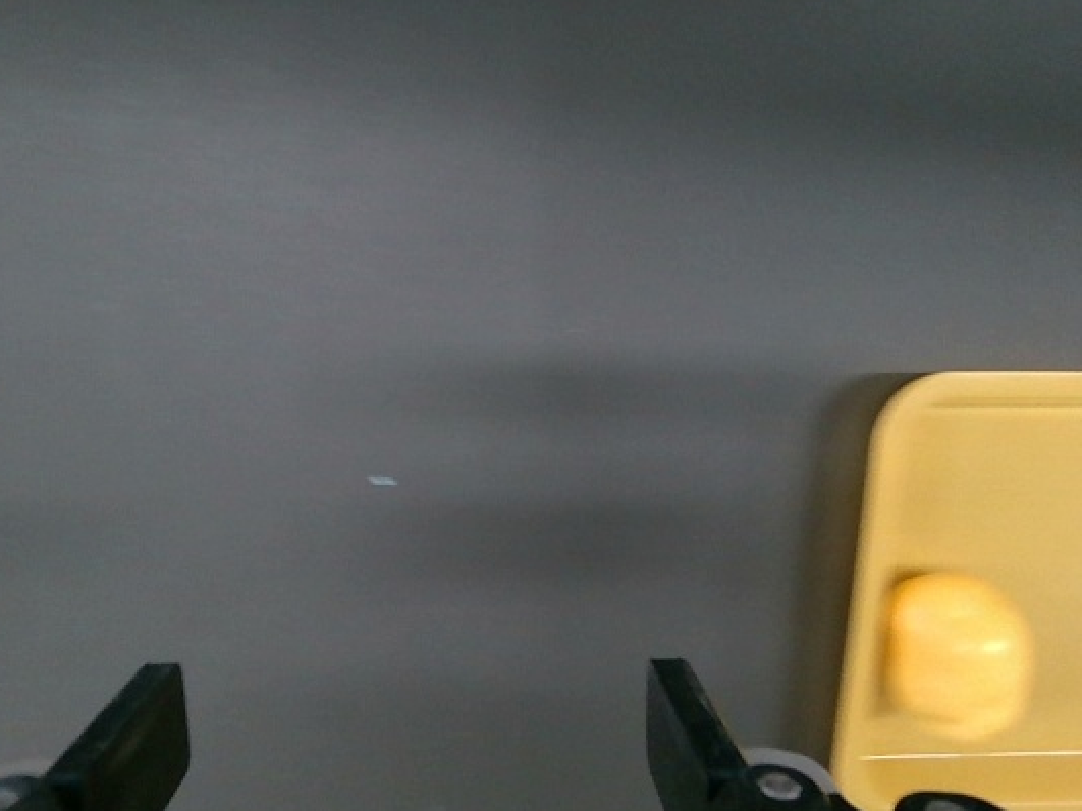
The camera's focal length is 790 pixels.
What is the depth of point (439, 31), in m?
0.37
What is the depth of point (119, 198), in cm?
38.4
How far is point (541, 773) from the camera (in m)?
0.46
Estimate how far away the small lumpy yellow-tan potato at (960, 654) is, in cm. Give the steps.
Real span ≈ 8.4 cm
Edge pixels: (954, 736), (967, 575)
Span in the image = sqrt((967 - 954)^2 + (736 - 575)^2) = 162 px
Depth = focal length * real span / span in the image = 790 * 8.4 / 162 = 41.0 cm
